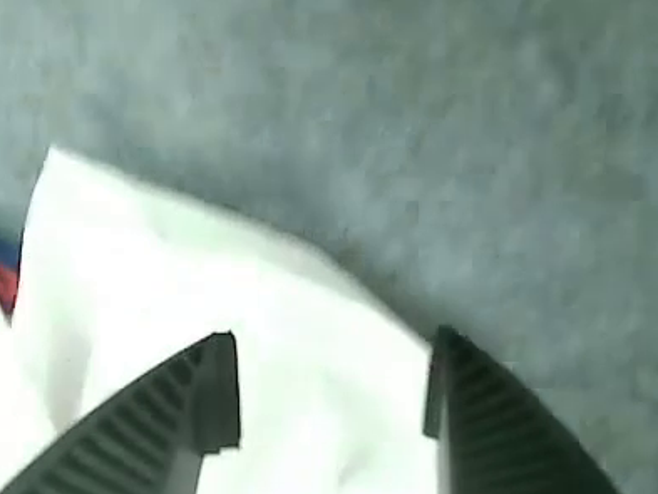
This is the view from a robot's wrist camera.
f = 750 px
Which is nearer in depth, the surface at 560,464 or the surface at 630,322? It's the surface at 560,464.
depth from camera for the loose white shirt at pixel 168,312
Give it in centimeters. It's roughly 18.3 cm from the lens.
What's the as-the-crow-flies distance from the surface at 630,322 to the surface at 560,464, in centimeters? 12.4 cm
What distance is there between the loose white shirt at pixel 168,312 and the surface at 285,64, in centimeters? Somewhere around 7.9 cm.
